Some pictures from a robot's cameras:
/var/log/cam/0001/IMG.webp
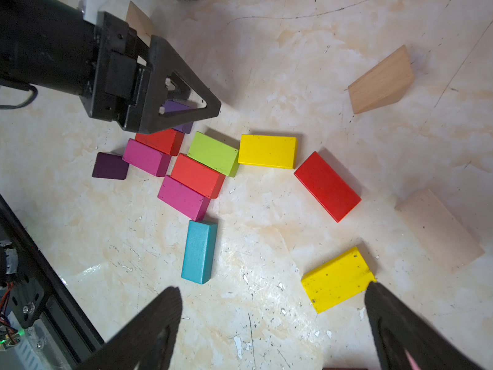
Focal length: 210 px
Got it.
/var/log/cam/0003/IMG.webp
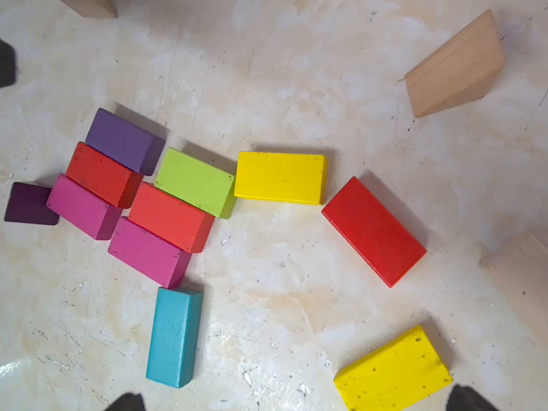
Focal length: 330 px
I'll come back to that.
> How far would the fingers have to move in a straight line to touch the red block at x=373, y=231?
Around 124 mm.
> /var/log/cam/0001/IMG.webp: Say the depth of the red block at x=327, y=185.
Around 198 mm.
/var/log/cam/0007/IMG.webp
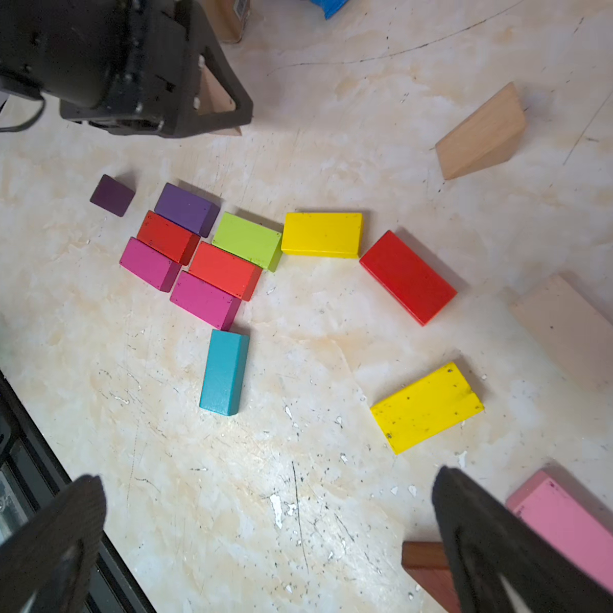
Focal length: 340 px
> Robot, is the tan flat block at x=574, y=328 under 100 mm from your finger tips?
No.
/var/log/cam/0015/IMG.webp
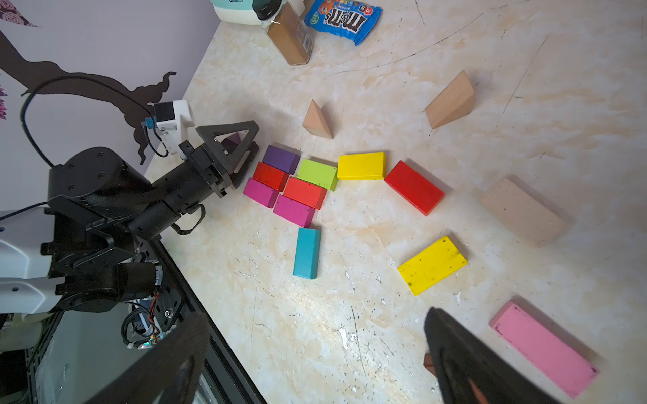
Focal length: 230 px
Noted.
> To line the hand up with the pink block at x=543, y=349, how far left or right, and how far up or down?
187 mm to the right / 102 mm down.
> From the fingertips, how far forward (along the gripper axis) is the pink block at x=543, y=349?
Around 52 mm.
